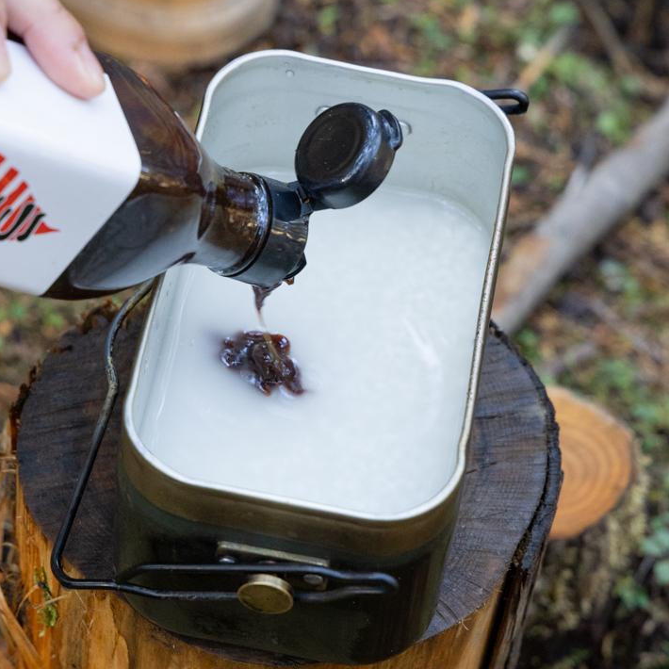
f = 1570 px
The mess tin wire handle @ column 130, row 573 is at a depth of 0.49 metres.
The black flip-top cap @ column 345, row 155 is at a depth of 0.51 metres.
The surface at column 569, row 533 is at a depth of 0.71 metres.
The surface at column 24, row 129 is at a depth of 0.44 metres.
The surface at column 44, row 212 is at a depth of 0.46 metres.
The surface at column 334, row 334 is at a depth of 0.57 metres.
